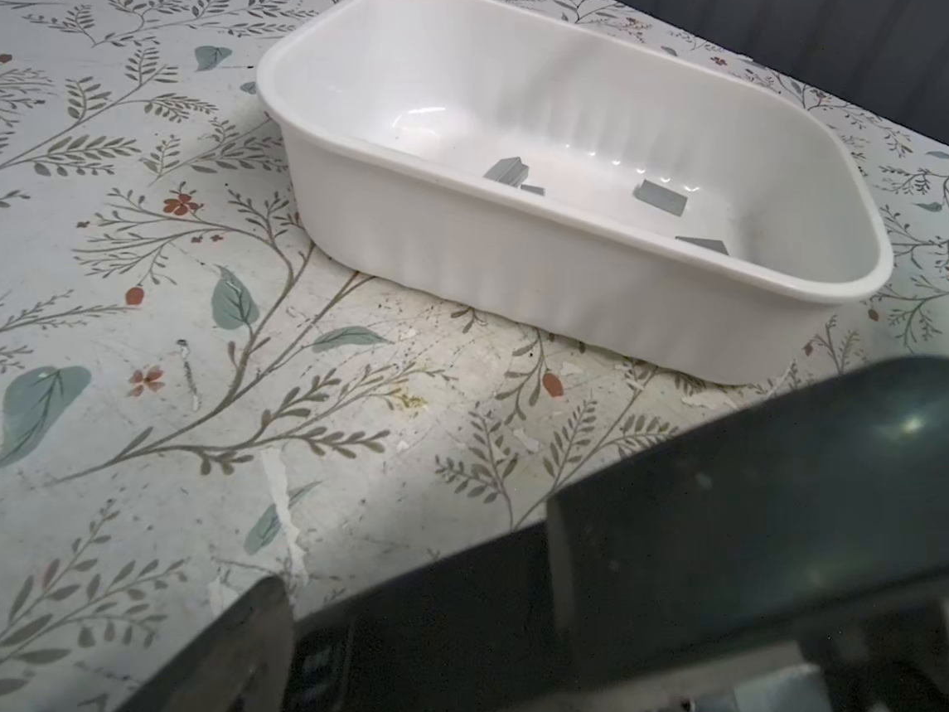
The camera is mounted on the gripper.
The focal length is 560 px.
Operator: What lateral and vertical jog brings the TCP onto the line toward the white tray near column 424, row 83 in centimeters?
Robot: left 6.8, up 4.4
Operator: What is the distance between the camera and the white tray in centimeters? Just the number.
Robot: 30.8
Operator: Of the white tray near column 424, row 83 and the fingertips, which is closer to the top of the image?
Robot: the white tray near column 424, row 83
